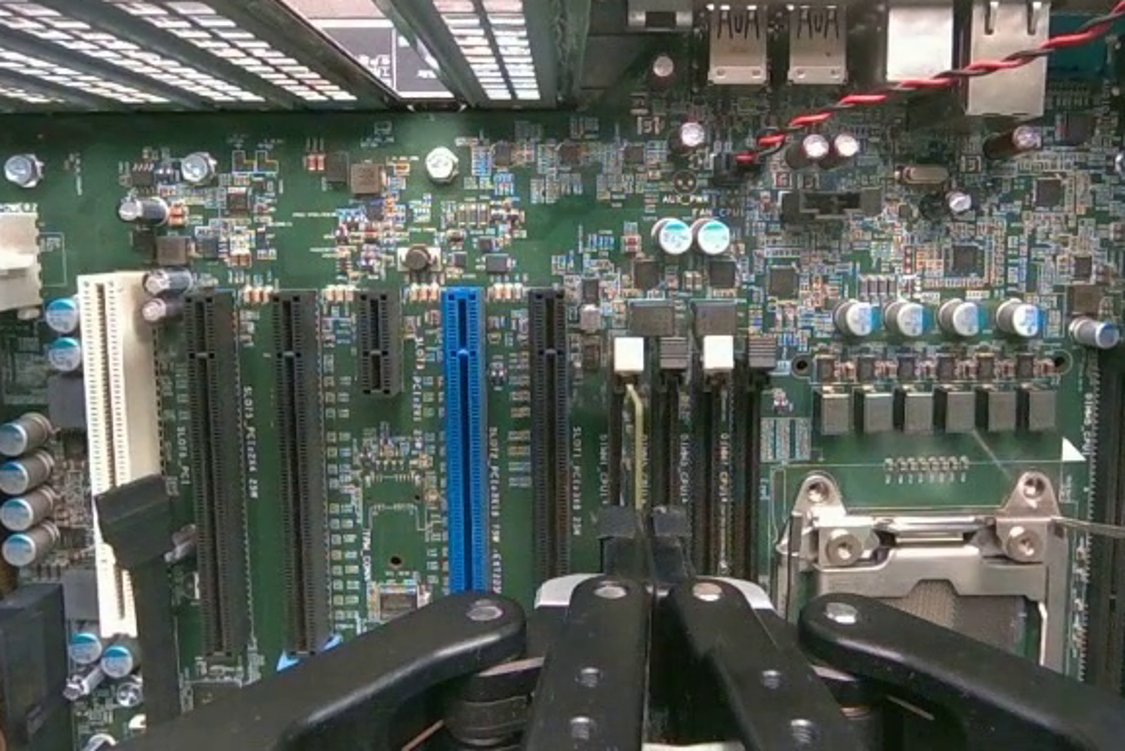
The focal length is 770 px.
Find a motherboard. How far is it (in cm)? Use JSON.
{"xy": [396, 342], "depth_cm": 18.4}
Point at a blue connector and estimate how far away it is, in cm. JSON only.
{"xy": [461, 301], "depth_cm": 18.1}
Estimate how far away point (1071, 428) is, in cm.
19.6
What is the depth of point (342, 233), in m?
0.187
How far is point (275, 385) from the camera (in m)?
0.188
